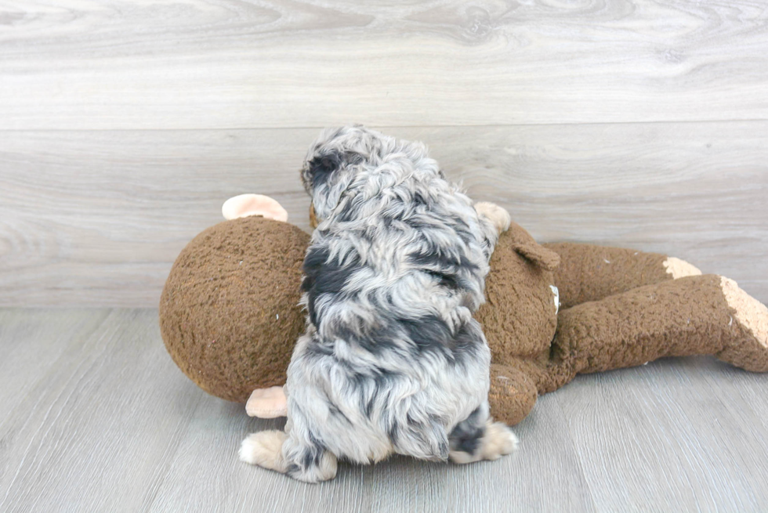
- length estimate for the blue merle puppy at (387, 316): 280 mm
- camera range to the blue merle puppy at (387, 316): 706 mm
